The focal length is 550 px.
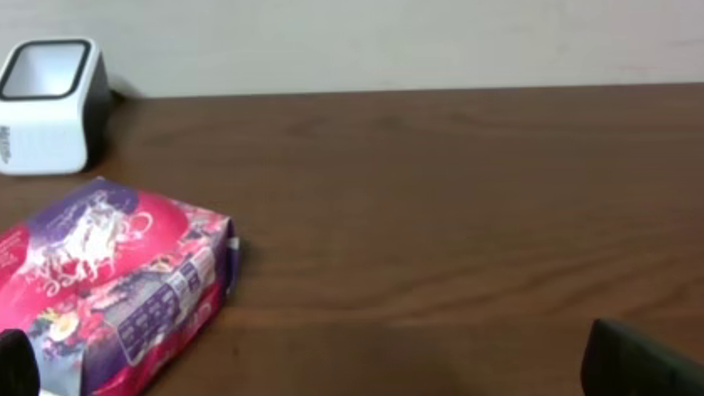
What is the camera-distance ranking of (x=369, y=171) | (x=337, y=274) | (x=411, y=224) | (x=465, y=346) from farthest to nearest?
(x=369, y=171), (x=411, y=224), (x=337, y=274), (x=465, y=346)

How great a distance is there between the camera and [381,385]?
0.942ft

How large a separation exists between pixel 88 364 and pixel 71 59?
33.3 cm

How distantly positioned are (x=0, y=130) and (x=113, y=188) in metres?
0.163

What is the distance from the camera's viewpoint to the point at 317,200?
0.426 metres

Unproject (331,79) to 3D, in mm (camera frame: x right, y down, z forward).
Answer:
(-24, -127, 580)

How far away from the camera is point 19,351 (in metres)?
0.085

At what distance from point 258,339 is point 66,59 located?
0.329 metres

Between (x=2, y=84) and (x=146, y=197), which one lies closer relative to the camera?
(x=146, y=197)

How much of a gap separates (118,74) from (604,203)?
47.9 cm

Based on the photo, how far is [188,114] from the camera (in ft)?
1.806

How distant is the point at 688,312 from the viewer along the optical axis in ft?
1.105

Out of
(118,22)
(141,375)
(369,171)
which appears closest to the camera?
(141,375)

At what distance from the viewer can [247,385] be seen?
0.283 m

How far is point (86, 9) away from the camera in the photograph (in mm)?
517

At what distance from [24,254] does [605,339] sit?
0.286 metres

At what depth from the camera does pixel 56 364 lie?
23.5cm

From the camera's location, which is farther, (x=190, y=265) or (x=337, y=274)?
(x=337, y=274)

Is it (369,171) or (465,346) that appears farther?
(369,171)

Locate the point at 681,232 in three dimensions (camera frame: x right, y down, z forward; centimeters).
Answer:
(22.9, 2.3, 40.2)

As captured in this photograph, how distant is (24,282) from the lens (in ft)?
0.862

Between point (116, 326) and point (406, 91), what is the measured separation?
428 millimetres

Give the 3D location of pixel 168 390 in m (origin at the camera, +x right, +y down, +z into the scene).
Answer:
(-0.096, 0.100, 0.277)
